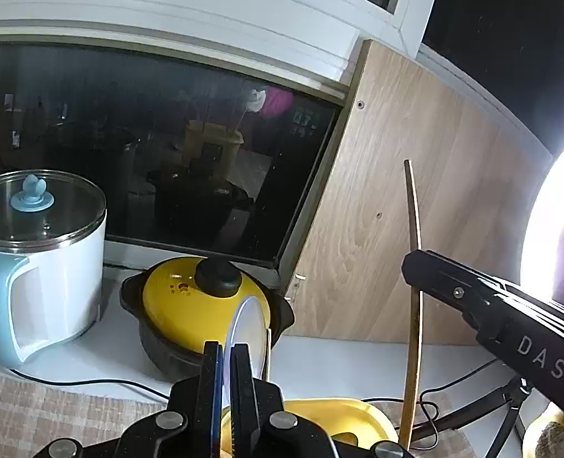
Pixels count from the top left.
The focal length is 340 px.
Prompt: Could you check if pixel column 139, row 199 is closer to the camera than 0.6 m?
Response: yes

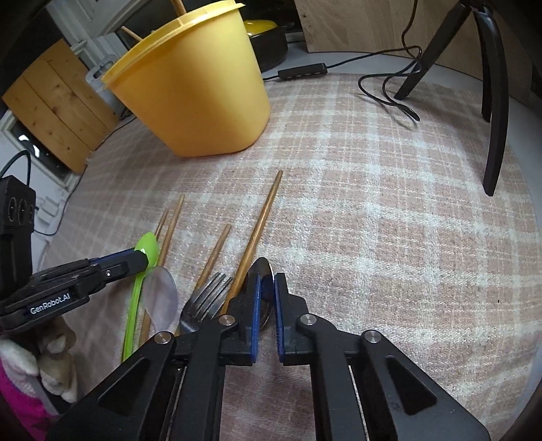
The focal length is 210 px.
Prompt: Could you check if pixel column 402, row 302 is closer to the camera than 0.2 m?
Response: yes

